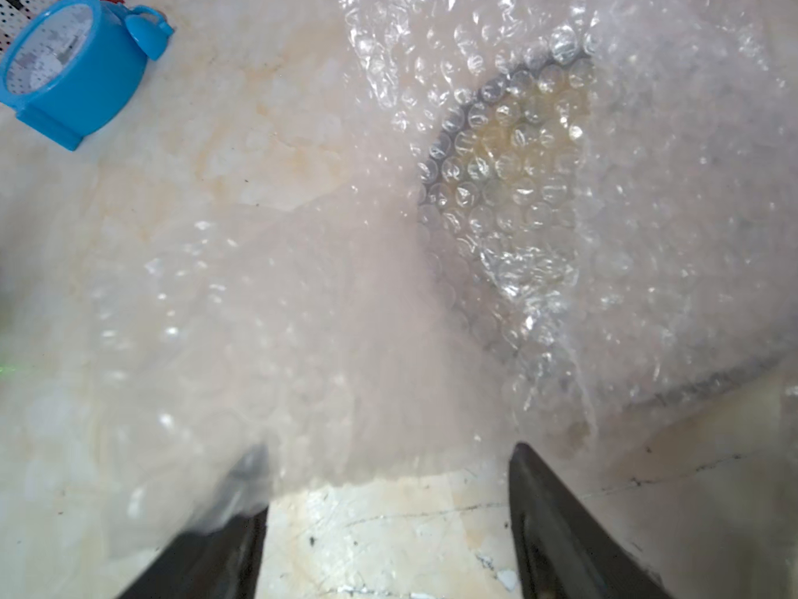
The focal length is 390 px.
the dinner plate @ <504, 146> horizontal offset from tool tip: right: 0.059 m
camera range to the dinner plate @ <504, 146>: 0.196 m
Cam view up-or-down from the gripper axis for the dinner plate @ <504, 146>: up
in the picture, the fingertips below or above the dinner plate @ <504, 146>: below
